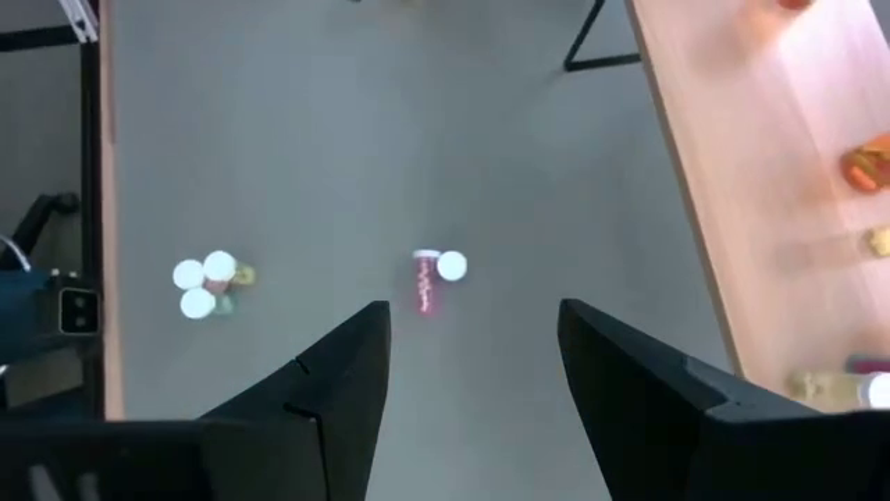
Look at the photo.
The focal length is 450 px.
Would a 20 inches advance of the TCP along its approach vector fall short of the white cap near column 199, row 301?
no
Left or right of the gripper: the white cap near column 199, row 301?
left
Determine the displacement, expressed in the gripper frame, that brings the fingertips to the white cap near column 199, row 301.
left by 8.7 inches; down by 4.9 inches; forward by 10.1 inches
